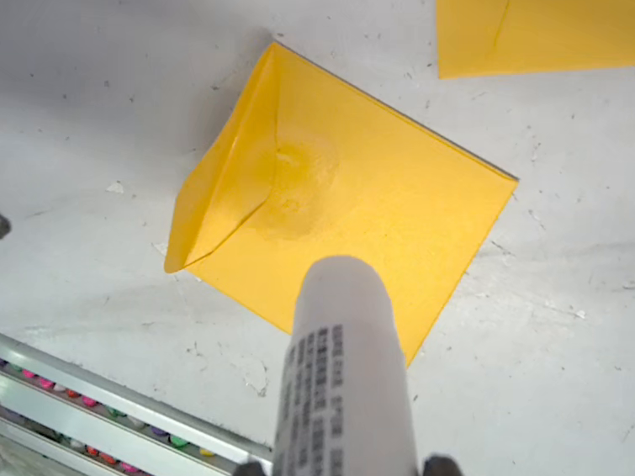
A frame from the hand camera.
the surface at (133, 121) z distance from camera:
10.0 in
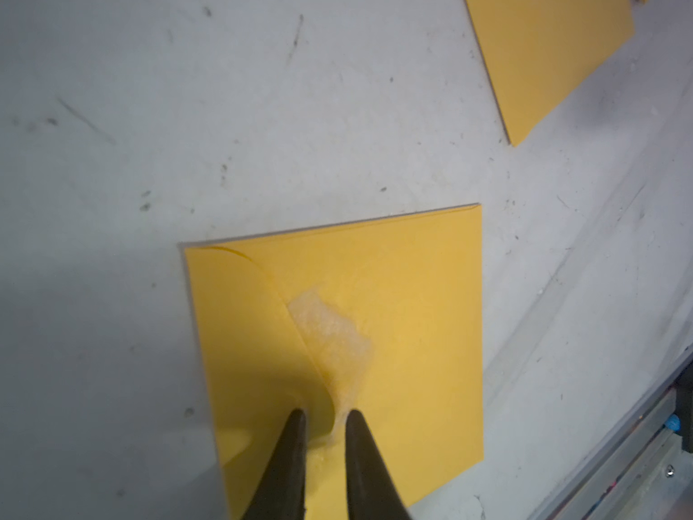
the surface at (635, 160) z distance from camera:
7.2 in
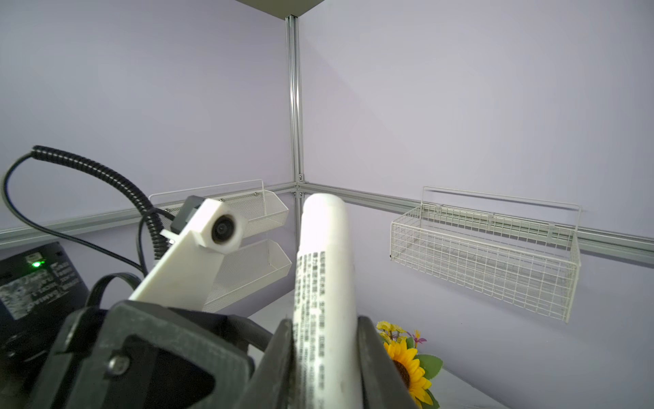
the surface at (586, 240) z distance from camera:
15.0 in
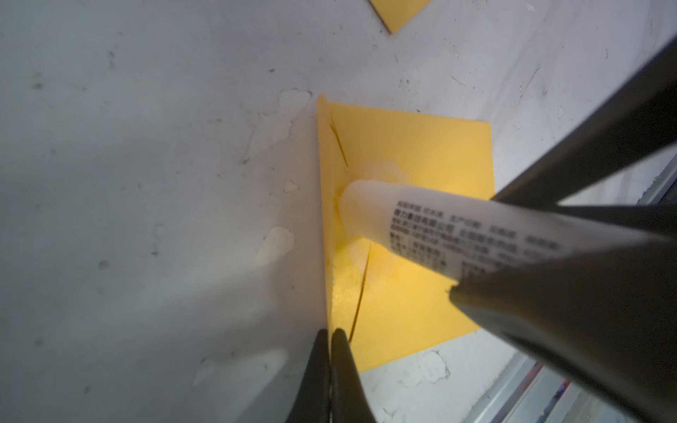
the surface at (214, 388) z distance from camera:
3.3 in
